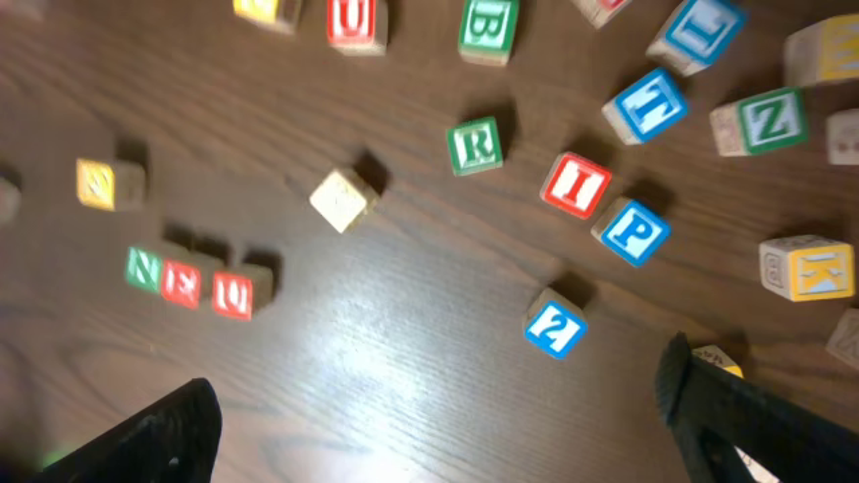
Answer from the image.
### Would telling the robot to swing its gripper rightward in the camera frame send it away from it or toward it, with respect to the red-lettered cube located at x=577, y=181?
toward it

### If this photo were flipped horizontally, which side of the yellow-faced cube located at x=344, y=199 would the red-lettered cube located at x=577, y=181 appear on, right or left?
left

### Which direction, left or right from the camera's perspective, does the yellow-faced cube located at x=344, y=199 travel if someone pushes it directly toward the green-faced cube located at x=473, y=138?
right

